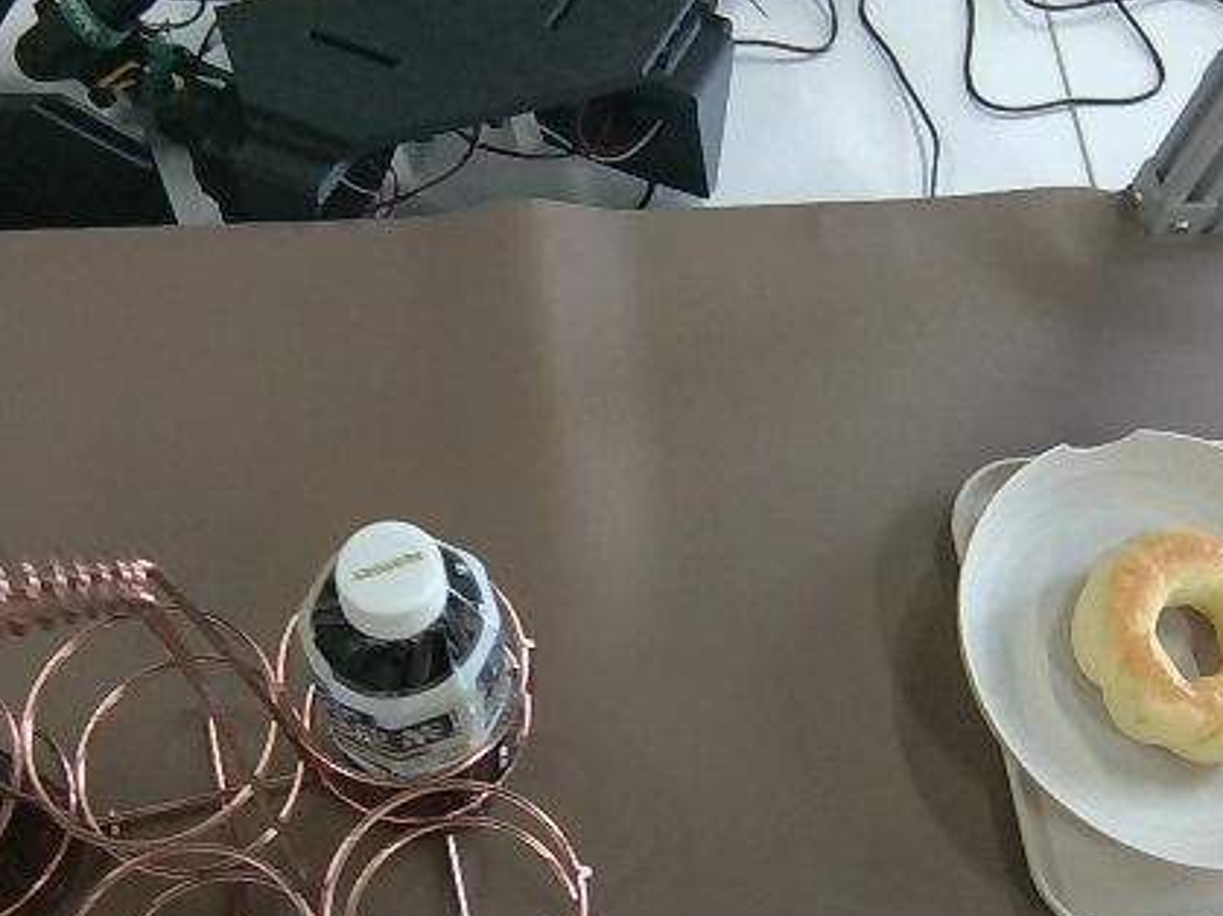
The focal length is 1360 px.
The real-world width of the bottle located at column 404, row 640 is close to 5.8 centimeters.
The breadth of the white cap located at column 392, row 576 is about 3.0 centimeters.
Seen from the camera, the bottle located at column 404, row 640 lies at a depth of 37.8 centimeters.
